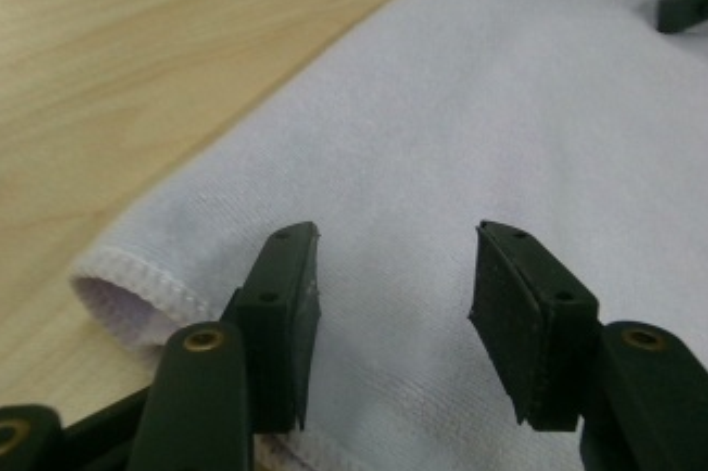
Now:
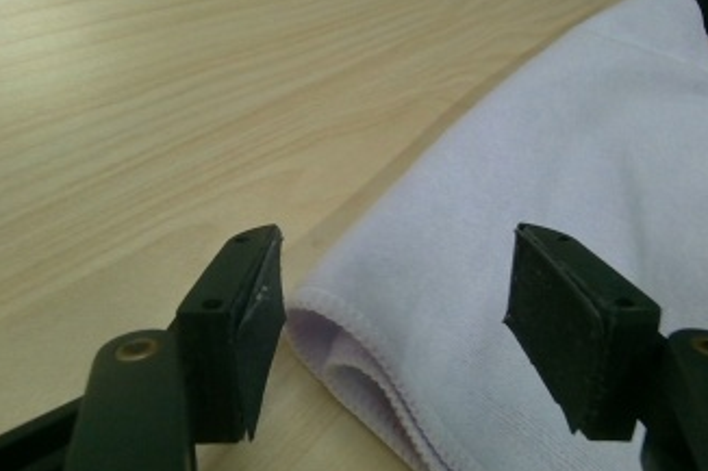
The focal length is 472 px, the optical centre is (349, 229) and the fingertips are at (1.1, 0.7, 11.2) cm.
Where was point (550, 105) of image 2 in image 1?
[456, 16]
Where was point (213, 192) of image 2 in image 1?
[11, 138]
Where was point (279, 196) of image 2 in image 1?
[107, 140]
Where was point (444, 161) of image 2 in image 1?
[316, 81]
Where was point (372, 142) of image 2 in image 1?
[239, 71]
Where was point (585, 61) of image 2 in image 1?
out of view
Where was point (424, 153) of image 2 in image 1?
[298, 78]
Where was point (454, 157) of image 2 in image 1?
[330, 75]
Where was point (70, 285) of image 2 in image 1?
out of view
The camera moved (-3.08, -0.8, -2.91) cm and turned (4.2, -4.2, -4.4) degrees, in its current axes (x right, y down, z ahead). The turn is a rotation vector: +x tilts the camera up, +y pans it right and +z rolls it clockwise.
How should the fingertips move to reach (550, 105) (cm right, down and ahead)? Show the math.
Match in image 1: (456, 16)
Lens distortion: small
Without the rotation = (456, 16) rotated by (-4.2, 4.2, 4.4) degrees = (504, 62)
Disparity in x = 504 - 550 = -46 px
Pixels from centre = 504 - 349 = 155 px
Depth = (focal length · move right - pixels from centre · move ahead) / disparity = (472 · (-3.08) - 155 · (-2.91)) / (-46) = (-1453.76 - (-451.05)) / (-46) = -1002.71 / (-46) = 21.8 cm
Right of the camera = (x - centre x) · depth / focal length = (550 - 349) · 21.8 / 472 = 9.3 cm
Down from the camera = (y - centre y) · depth / focal length = (105 - 229) · 21.8 / 472 = -5.7 cm
From the fingertips = (right, down, depth) - fingertips = (9.3, -5.7, 21.8) - (1.1, 0.7, 11.2) = (8.2, -6.4, 10.6) cm
Between the fingers? no
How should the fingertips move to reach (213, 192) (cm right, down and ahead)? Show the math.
Match in image 1: (11, 138)
Lens distortion: small
Without the rotation = (11, 138) rotated by (-4.2, 4.2, 4.4) degrees = (71, 154)
Disparity in x = 71 - 213 = -142 px
Pixels from centre = 71 - 349 = -278 px
Depth = (focal length · move right - pixels from centre · move ahead) / disparity = (472 · (-3.08) - (-278) · (-2.91)) / (-142) = (-1453.76 - 808.98) / (-142) = -2262.74 / (-142) = 15.9 cm
Right of the camera = (x - centre x) · depth / focal length = (213 - 349) · 15.9 / 472 = -4.6 cm
Down from the camera = (y - centre y) · depth / focal length = (192 - 229) · 15.9 / 472 = -1.2 cm
From the fingertips = (right, down, depth) - fingertips = (-4.6, -1.2, 15.9) - (1.1, 0.7, 11.2) = (-5.7, -1.9, 4.7) cm
Between the fingers? no
